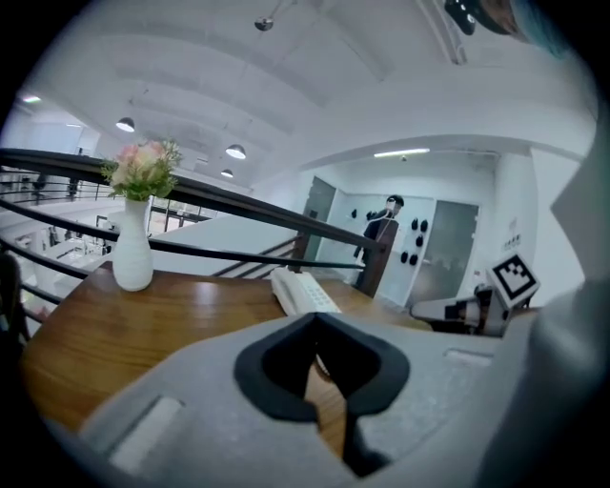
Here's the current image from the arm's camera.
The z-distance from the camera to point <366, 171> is 4.17 meters.
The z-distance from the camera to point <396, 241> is 3.44 meters.
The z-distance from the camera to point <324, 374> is 0.25 meters.
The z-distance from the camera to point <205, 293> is 0.38 meters.
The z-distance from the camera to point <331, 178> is 4.37 meters.
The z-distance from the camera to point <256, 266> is 2.25 meters.
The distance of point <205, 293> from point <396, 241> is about 4.00 meters.
